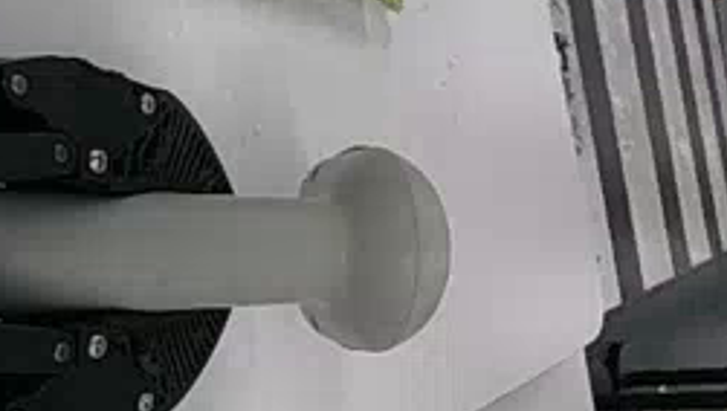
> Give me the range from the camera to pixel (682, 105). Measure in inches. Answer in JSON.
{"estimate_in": 160.2}
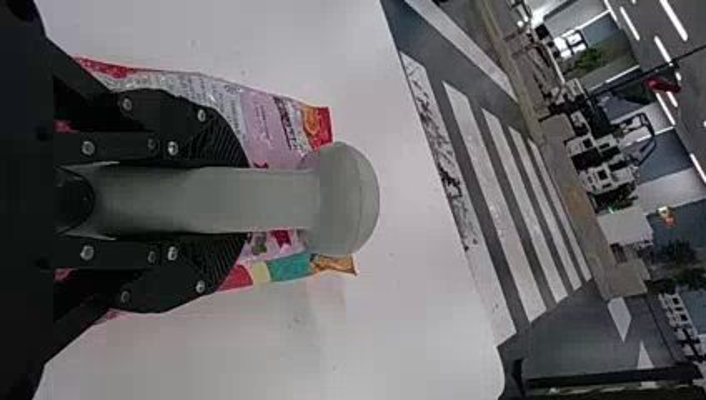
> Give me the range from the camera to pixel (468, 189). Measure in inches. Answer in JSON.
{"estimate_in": 113.7}
